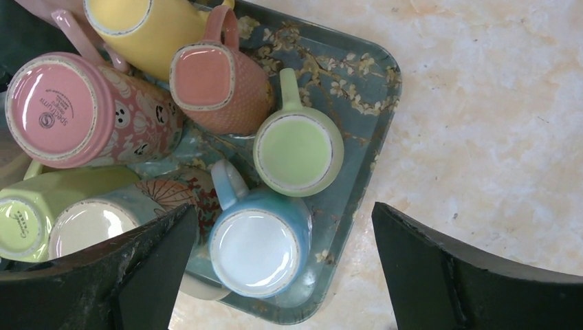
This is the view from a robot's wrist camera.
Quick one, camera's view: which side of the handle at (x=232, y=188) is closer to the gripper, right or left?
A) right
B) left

A)

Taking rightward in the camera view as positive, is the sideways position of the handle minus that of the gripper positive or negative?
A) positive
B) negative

B)

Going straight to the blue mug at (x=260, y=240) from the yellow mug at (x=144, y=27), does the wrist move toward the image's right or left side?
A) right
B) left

A)

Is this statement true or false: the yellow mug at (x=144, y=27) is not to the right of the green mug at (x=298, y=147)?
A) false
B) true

B)

